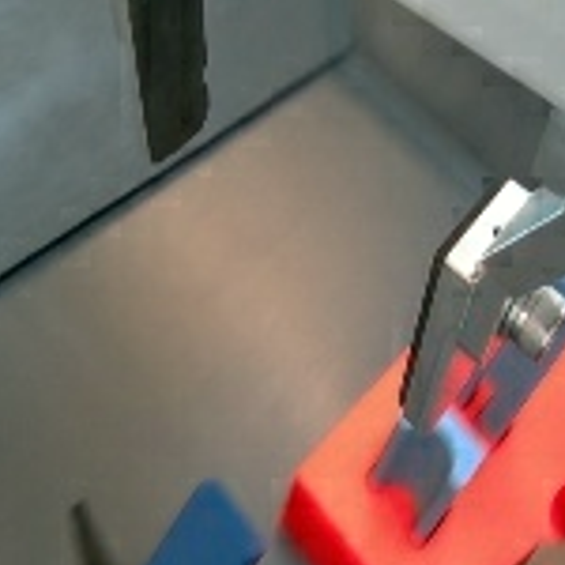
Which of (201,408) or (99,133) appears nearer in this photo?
(201,408)

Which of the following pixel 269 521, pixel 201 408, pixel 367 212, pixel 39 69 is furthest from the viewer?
pixel 367 212

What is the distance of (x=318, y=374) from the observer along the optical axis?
40.7 centimetres

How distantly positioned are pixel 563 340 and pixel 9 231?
0.343 m

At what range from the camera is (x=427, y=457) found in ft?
0.958

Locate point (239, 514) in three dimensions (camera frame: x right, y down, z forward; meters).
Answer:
(-0.018, 0.071, 0.235)

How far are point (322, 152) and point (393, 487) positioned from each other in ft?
0.869

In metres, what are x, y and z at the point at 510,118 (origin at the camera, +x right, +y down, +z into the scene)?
(0.194, -0.104, 0.518)

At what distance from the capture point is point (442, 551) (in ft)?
0.998

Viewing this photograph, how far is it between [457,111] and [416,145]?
42mm

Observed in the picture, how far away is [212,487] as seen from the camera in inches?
9.30

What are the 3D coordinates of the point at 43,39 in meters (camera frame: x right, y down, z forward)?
(-0.168, -0.127, 0.417)

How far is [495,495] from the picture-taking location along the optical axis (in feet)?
1.072

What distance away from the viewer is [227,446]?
0.368 m

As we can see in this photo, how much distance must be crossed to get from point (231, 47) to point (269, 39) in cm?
4.1

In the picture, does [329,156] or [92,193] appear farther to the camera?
[329,156]

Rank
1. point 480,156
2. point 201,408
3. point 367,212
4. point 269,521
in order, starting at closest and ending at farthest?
point 269,521 → point 201,408 → point 367,212 → point 480,156

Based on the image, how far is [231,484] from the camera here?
35.6cm

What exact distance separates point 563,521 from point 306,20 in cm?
39.0

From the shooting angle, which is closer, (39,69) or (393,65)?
(39,69)

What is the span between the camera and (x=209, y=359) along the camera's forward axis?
398 millimetres

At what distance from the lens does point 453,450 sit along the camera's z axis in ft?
0.908

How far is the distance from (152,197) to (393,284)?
0.636ft
